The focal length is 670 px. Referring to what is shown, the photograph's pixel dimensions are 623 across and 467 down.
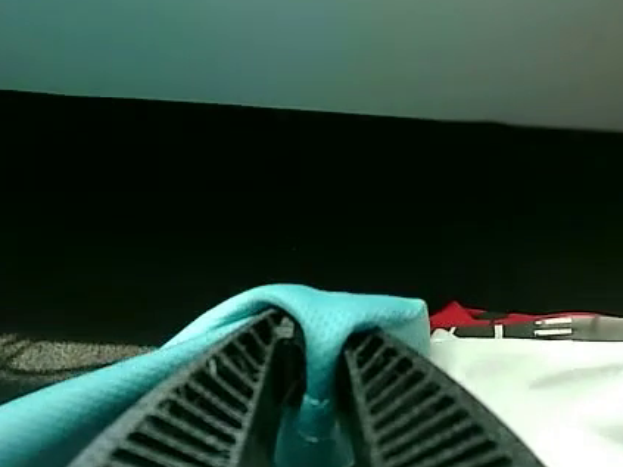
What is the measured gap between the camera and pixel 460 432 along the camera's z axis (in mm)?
95

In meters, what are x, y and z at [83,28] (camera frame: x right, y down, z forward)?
(-0.157, -0.141, 0.466)

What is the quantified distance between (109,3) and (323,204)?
194 millimetres

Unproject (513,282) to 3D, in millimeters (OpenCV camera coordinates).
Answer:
(123, 30, 405)

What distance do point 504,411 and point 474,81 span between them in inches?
9.47

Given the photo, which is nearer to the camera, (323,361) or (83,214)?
(323,361)

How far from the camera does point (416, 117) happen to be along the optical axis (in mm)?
484

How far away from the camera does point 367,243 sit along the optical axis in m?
0.423

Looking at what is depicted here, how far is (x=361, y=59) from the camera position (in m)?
0.450

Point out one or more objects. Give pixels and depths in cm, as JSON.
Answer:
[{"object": "folded white shirt", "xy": [613, 407], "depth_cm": 29.3}]

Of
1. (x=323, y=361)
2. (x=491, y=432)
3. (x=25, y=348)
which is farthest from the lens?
(x=25, y=348)

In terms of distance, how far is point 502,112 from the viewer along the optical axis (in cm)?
47.3

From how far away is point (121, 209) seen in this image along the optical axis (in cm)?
44.2

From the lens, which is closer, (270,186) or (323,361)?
(323,361)

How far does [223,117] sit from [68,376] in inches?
8.04

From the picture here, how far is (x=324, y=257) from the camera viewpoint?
419 mm

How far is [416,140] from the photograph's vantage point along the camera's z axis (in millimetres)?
467

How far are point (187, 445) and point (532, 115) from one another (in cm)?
43.0
